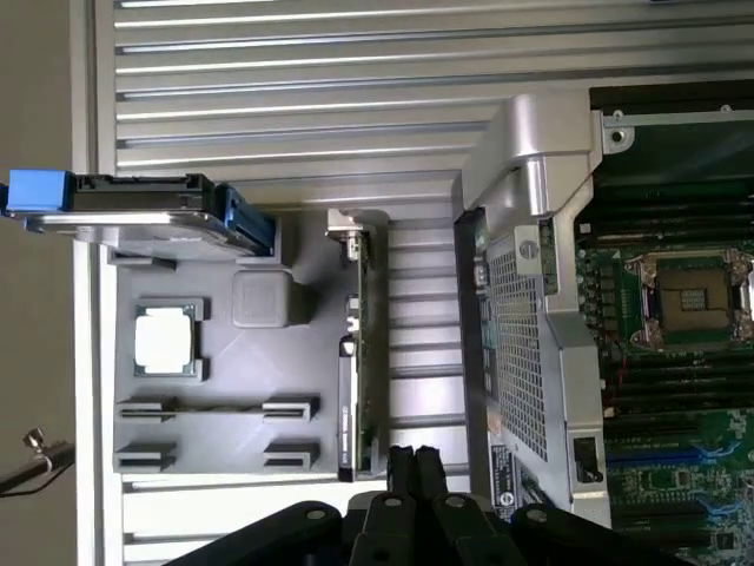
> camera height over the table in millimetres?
378 mm.
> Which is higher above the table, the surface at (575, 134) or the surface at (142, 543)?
The surface at (575, 134).
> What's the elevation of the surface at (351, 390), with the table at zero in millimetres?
83 mm.
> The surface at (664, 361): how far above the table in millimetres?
22 mm.
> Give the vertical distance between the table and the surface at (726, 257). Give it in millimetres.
22 mm.
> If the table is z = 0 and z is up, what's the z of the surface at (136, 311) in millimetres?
17 mm.
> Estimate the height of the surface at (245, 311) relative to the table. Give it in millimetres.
147 mm.
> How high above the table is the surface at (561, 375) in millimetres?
171 mm.
